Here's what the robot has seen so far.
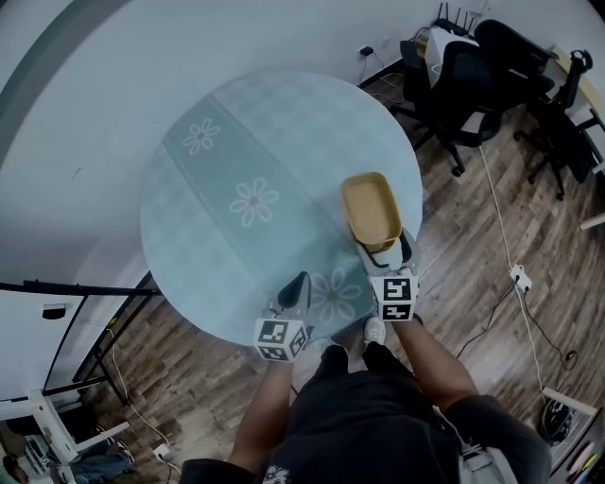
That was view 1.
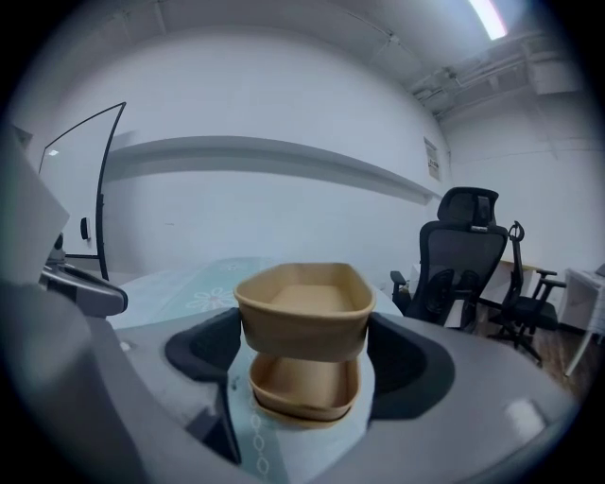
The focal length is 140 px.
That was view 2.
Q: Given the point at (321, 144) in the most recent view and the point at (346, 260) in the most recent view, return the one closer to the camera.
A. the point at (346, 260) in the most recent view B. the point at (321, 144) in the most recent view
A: B.
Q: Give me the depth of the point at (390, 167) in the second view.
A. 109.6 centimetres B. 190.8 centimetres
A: A.
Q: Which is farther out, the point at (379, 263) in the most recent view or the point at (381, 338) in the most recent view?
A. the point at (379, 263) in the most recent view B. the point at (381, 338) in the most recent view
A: A.
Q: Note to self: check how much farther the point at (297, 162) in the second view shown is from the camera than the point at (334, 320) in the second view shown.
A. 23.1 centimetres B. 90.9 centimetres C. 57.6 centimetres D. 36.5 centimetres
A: B.
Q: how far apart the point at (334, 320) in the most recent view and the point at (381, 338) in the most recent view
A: 3.2 centimetres.
